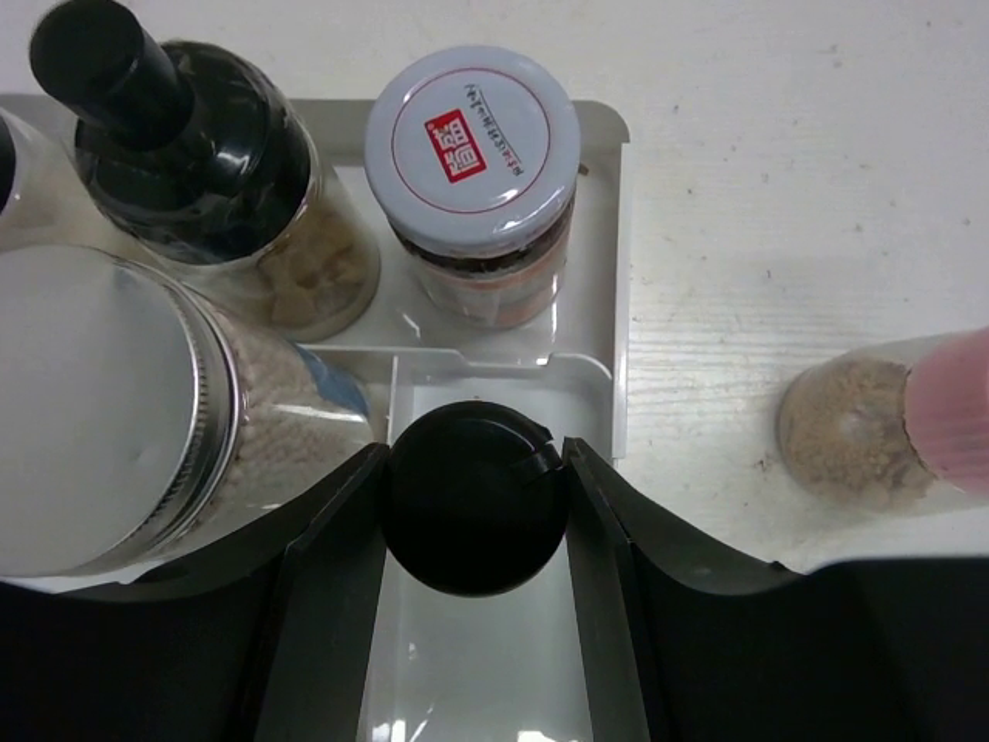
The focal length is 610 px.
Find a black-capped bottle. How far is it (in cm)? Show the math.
Position in the image: (475, 518)
Edges: (451, 593), (498, 404)
Span in pixels = √((498 - 451)² + (593 - 404)²) = 195 px
Real span ≈ 4.0 cm
Distance = focal length × real span / span in pixels = 610 × 4.0 / 195 = 12.5 cm
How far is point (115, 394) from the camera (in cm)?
10.1
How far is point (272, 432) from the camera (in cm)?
12.9
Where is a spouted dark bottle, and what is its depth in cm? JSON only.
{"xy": [170, 132], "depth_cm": 14.6}
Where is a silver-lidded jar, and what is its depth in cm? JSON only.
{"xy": [93, 418], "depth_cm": 10.1}
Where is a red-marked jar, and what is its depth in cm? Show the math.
Position in the image: (472, 147)
Edges: (366, 170), (574, 198)
Span in pixels = √((574 - 366)² + (198 - 170)²) = 210 px
Real span ≈ 5.9 cm
Distance = focal length × real span / span in pixels = 610 × 5.9 / 210 = 17.1 cm
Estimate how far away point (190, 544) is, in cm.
12.0
